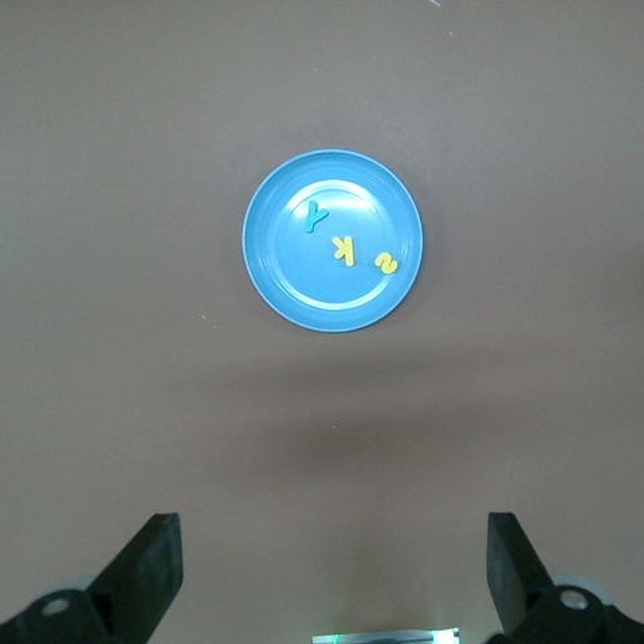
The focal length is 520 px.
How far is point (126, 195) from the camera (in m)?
0.58
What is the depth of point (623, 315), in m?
0.60
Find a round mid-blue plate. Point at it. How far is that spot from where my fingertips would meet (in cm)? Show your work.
Where the fingertips would meet: pixel (336, 524), depth ≈ 16.4 cm
Round mid-blue plate: pixel (333, 244), depth ≈ 58.5 cm
Ahead = object depth - fingertip depth = 58.5 - 16.4 = 42.1 cm
Right of the fingertips ≈ -3.0 cm
Down from the fingertips ≈ -15.6 cm
Straight-line distance = √(ahead² + right² + down²) = √(42.1² + (-3.0)² + (-15.6)²) = 45.0 cm
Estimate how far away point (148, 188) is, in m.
0.58
